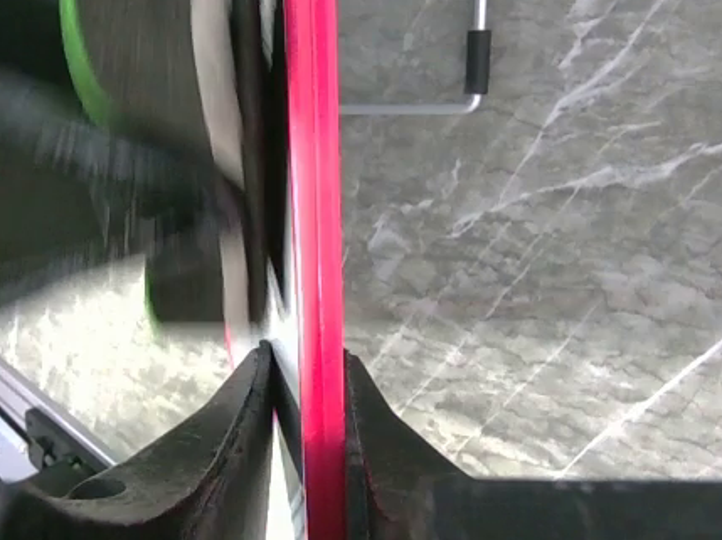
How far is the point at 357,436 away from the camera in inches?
3.71

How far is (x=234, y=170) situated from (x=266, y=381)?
5.2 cm

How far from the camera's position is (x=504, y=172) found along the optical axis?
0.29m

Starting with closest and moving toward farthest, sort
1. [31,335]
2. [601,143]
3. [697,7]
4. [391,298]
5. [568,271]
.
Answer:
[697,7] → [601,143] → [568,271] → [391,298] → [31,335]

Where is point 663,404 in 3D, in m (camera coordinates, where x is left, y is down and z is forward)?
(-0.125, 0.056, 0.277)

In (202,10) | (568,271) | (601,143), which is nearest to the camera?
(202,10)

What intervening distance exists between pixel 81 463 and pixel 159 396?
0.15 m

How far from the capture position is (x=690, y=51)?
241mm

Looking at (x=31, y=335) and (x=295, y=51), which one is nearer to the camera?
(x=295, y=51)

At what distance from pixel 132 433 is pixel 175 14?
533mm

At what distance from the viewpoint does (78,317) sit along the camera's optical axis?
21.61 inches

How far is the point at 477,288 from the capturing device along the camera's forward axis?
31.5 centimetres

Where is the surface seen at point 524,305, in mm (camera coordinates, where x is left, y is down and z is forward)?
(-74, 16, 304)

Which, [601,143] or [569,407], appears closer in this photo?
[601,143]

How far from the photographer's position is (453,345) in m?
0.33

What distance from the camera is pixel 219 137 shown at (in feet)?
0.27

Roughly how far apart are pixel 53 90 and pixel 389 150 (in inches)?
9.12

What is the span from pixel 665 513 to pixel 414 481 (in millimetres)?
47

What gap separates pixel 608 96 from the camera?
0.26 meters

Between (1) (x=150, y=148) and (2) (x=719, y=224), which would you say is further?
(2) (x=719, y=224)

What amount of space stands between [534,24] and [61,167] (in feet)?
0.77

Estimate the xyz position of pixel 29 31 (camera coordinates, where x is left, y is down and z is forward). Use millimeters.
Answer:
(50, -36, 98)

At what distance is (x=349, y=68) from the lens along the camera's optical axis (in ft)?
1.08
